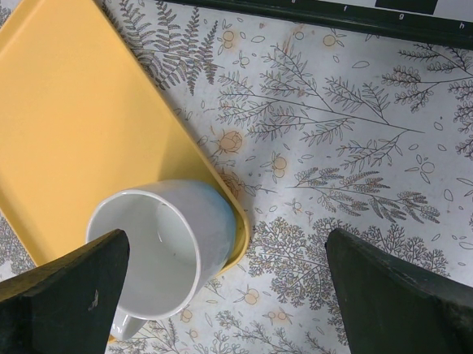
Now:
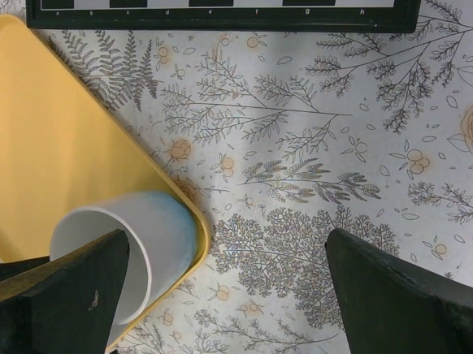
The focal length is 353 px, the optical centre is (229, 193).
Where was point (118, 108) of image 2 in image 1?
[168, 88]
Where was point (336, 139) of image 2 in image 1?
[402, 155]
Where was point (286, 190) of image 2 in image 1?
[339, 200]
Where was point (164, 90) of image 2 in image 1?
[223, 77]
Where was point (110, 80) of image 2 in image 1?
[164, 57]
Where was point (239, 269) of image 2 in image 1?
[273, 275]
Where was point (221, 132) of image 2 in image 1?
[278, 130]
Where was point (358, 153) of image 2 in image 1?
[423, 173]
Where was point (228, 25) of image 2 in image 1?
[308, 18]
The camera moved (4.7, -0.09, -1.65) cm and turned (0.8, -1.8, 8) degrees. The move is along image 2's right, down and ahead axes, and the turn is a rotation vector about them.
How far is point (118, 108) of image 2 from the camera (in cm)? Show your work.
In image 1: (168, 88)
Lens distortion: small
Corrected for the turn = (168, 88) rotated by (-0.8, 1.8, -8) degrees = (166, 103)
Disparity in x = 166 − 118 = 48 px
Pixels from centre = 166 − 229 = -63 px
Depth = (focal length × move right − pixels from centre × move ahead) / disparity = (353 × 4.7 − (-63) × (-1.65)) / 48 = (1659.1 − 103.95) / 48 = 1555.15 / 48 = 32.4 cm
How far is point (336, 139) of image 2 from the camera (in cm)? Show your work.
In image 1: (402, 155)
Lens distortion: small
Corrected for the turn = (402, 155) rotated by (-0.8, 1.8, -8) degrees = (409, 135)
Disparity in x = 409 − 336 = 73 px
Pixels from centre = 409 − 229 = 180 px
Depth = (focal length × move right − pixels from centre × move ahead) / disparity = (353 × 4.7 − 180 × (-1.65)) / 73 = (1659.1 − (-297)) / 73 = 1956.1 / 73 = 26.8 cm
